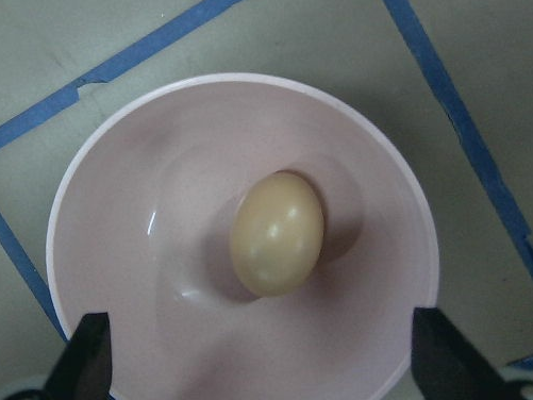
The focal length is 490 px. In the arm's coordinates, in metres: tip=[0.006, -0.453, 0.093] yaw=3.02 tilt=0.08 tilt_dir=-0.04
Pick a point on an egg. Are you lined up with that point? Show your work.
Egg: at (278, 229)
Where the gripper would land: (258, 260)
Offset right in the picture ≈ 0.009 m
Offset up in the picture ≈ 0.013 m
Picture right, in the arm's axes = (cos(yaw), sin(yaw)) = (cos(3.02), sin(3.02)) = (-0.993, 0.121)
Picture up, in the arm's axes = (-sin(yaw), cos(yaw)) = (-0.121, -0.993)
Move = offset right × picture right + offset up × picture up = 0.009 × (-0.993, 0.121) + 0.013 × (-0.121, -0.993) = (-0.011, -0.012) m
Target = tip + move = (0.006, -0.453) + (-0.011, -0.012) = (-0.005, -0.465) m
Distance to move = √((-0.011)² + (-0.012)²) = 0.016 m
Lined up (within 0.02 m)? 0.016 < 0.02, so yes
